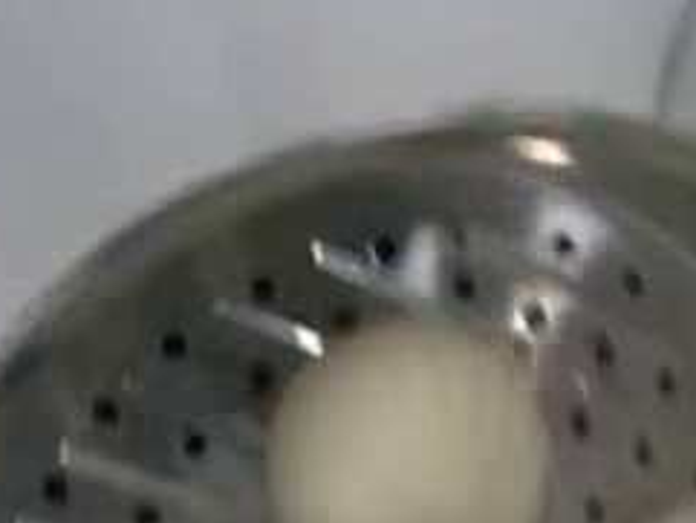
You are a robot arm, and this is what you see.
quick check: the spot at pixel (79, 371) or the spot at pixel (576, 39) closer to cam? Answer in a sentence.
Comparing the spot at pixel (79, 371) with the spot at pixel (576, 39), the nearer to the camera is the spot at pixel (79, 371).

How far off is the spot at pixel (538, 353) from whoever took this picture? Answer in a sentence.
From the viewpoint of this photo, the spot at pixel (538, 353) is 28.0 cm away.

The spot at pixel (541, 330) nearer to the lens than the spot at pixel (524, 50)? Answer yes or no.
Yes.

